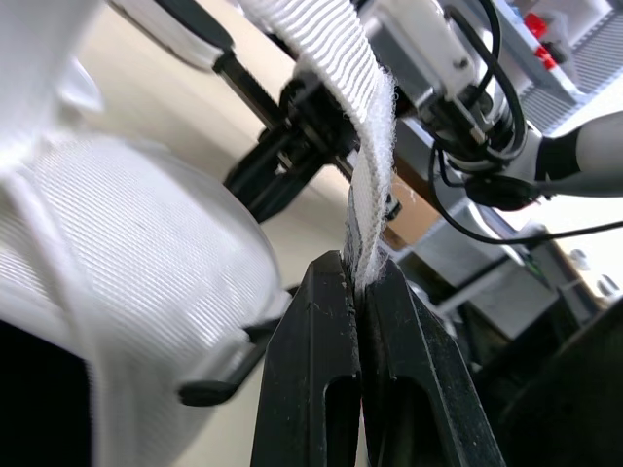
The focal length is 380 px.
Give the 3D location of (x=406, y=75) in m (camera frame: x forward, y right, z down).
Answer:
(0.143, 0.036, -0.061)

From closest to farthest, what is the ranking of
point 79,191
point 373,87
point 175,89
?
point 373,87 → point 79,191 → point 175,89

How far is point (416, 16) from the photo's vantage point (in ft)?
0.446

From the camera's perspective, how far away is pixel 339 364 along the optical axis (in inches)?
2.25

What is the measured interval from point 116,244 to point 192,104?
0.233 metres

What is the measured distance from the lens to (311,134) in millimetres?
186

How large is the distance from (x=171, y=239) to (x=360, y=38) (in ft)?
0.236

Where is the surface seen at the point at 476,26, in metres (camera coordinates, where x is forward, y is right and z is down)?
(0.217, 0.095, -0.121)

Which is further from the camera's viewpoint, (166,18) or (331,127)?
(166,18)

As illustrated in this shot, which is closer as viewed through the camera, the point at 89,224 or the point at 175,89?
the point at 89,224

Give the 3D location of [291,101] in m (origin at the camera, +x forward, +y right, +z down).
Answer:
(0.188, -0.010, -0.066)

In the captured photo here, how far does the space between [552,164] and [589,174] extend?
0.028m

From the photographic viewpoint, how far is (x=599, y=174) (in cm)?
29.5

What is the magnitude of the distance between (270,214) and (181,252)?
3.35 inches

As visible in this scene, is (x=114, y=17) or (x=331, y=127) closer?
(x=331, y=127)

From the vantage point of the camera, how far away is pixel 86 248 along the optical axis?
8.5cm

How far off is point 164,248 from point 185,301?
0.016m

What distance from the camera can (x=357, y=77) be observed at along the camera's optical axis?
6.7cm

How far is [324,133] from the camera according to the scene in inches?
7.24

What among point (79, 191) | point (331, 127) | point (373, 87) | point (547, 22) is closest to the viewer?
point (373, 87)

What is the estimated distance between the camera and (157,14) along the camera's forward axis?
31.2 centimetres

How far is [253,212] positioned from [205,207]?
0.059 m

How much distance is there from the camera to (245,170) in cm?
17.7
